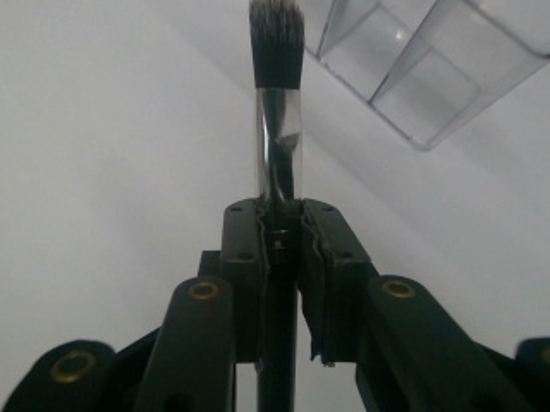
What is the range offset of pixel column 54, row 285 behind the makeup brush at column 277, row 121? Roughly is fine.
0.10 metres

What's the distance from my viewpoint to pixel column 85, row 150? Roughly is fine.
0.20 metres

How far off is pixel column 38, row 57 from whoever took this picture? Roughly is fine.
0.21 metres

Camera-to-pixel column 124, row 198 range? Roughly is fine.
0.19 metres

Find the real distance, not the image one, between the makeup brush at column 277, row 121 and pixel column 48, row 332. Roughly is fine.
0.17 metres

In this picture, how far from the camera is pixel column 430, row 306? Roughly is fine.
0.07 metres

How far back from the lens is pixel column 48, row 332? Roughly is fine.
0.17 metres

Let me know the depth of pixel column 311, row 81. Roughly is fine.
0.22 metres

